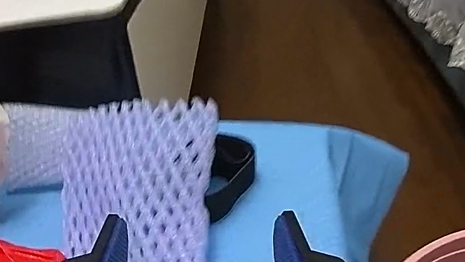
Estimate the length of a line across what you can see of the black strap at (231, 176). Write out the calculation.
Physical span ≈ 5.2 cm
Opposite edges: (224, 217), (239, 137)
Apparent span = √((239 − 224)² + (217 − 137)²) = 81 px
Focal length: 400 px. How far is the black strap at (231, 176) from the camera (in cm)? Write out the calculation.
Depth = focal length × physical span ÷ apparent span = 400 × 5.2 ÷ 81 = 25.7 cm
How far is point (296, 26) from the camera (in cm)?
113.3
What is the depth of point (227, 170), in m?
0.247
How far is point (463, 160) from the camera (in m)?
0.647
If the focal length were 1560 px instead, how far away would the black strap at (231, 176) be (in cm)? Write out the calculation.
Depth = focal length × physical span ÷ apparent span = 1560 × 5.2 ÷ 81 = 100.1 cm
